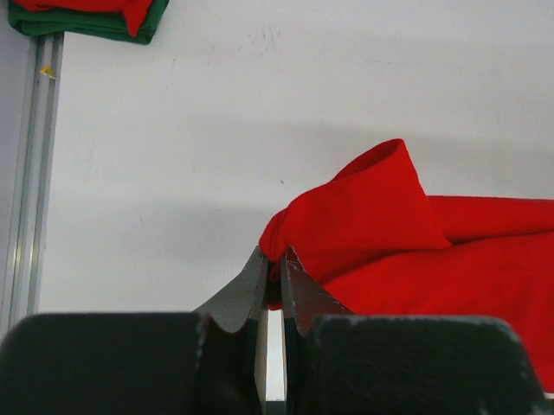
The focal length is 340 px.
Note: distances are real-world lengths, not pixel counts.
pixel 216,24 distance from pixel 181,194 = 237 millimeters.
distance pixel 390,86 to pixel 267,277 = 431 millimeters.
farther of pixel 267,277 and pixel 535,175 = Pixel 535,175.
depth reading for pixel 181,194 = 429 millimeters.
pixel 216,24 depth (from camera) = 455 millimeters.
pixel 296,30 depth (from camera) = 461 millimeters.
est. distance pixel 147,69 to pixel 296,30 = 207 millimeters.
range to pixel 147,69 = 444 millimeters.
